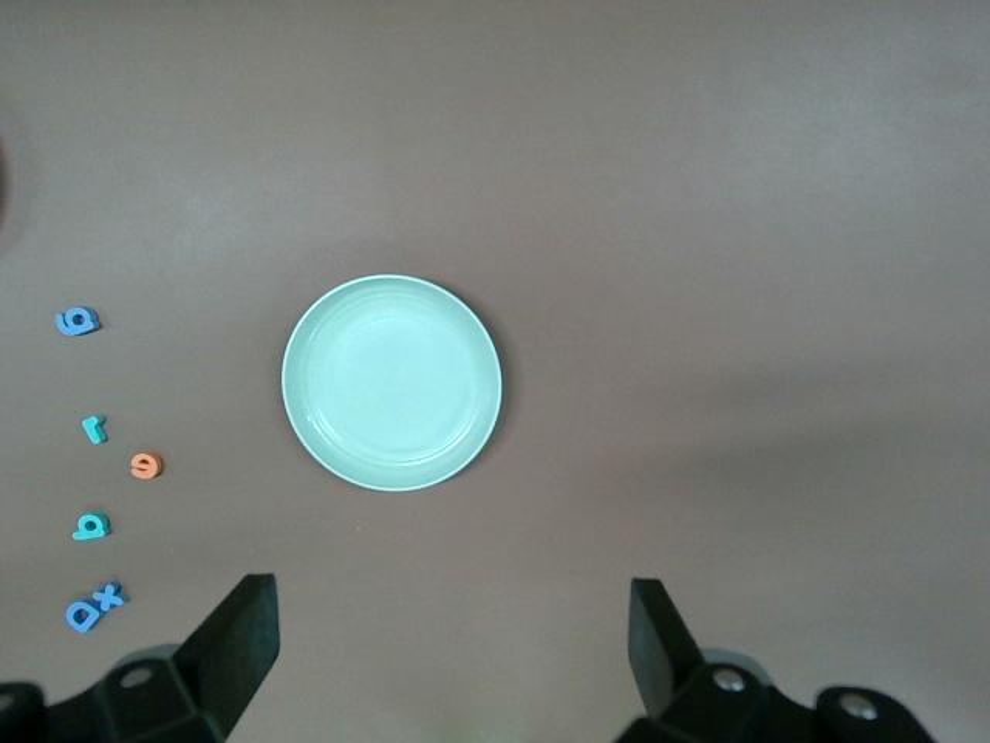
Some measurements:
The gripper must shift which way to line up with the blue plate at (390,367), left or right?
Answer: left
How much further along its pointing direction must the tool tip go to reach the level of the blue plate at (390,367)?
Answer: 0.401 meters
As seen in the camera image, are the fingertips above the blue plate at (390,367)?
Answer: no
